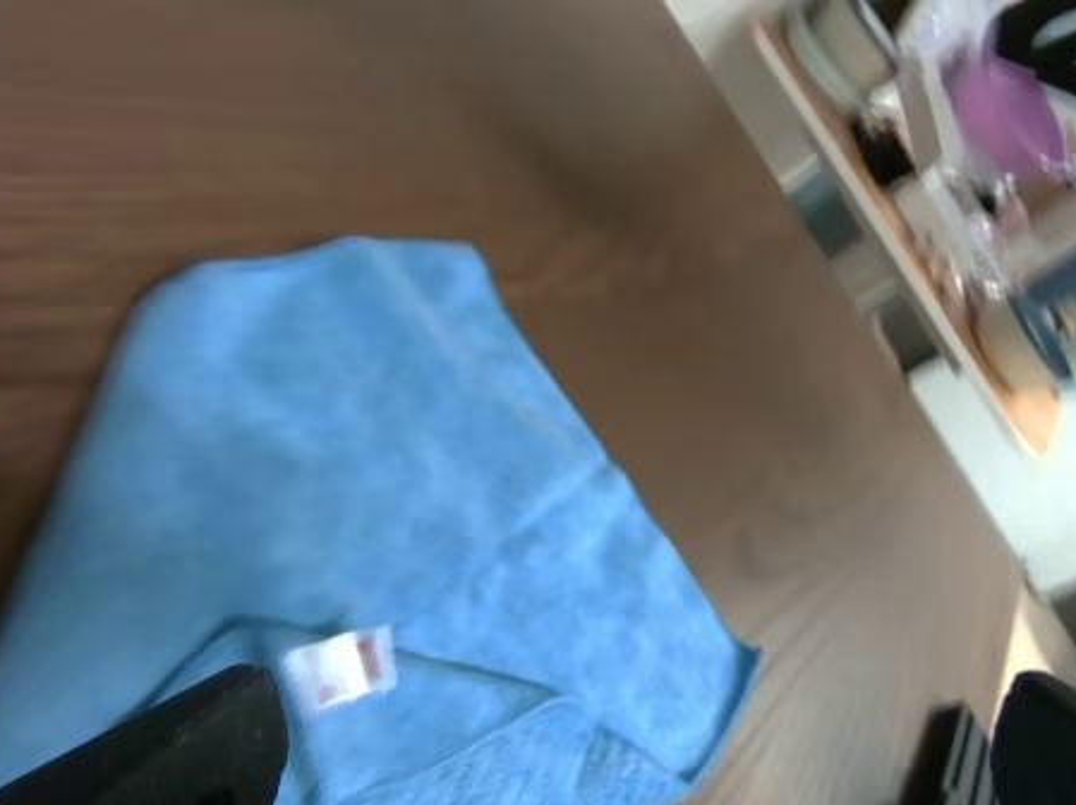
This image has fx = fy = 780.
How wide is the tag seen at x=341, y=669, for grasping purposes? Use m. 0.021 m.
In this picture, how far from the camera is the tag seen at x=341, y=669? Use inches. 10.0 in.
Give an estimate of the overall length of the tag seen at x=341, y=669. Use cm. 3.3 cm.
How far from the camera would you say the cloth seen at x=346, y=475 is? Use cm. 30.6 cm.
